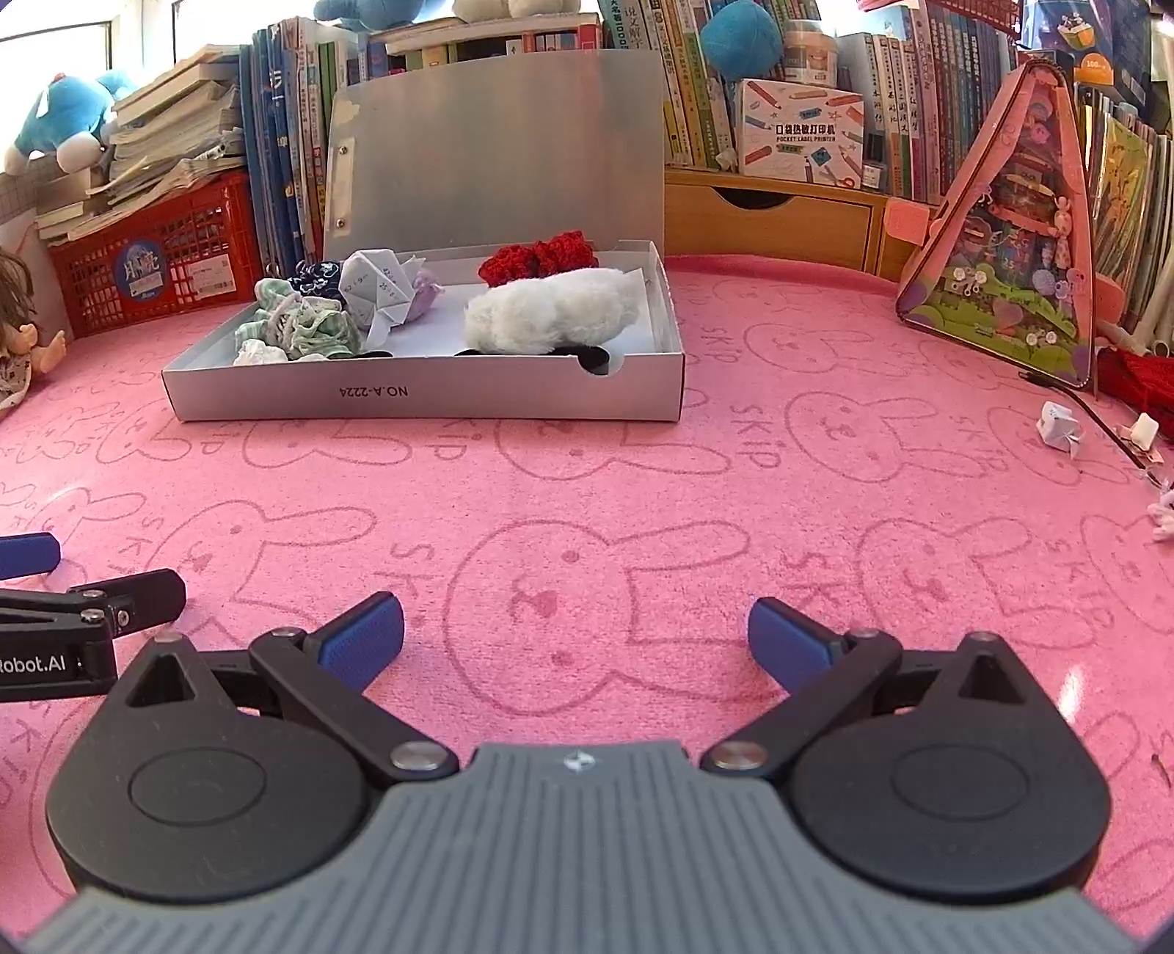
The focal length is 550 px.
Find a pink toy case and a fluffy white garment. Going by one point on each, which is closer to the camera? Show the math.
Pink toy case: at (1000, 276), depth ≈ 30.5 cm
Fluffy white garment: at (585, 306), depth ≈ 26.1 cm
Comparison: 26.1 < 30.5
Closer: fluffy white garment
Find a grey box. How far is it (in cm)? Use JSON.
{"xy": [478, 157], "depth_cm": 41.9}
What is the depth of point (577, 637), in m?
0.16
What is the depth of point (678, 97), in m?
0.44
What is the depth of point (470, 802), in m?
0.05
